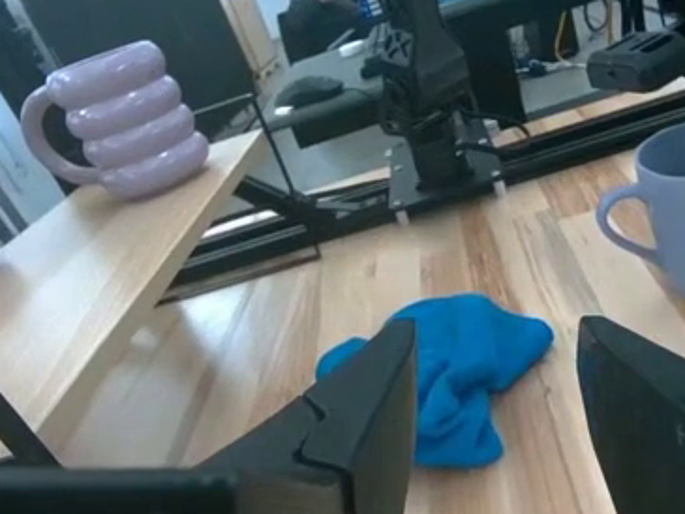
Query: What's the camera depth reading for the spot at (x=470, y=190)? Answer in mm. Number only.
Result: 621
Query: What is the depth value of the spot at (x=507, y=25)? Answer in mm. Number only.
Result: 936
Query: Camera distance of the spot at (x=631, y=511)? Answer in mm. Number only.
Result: 79
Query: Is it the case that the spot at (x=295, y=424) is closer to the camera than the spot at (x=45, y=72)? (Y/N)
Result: Y
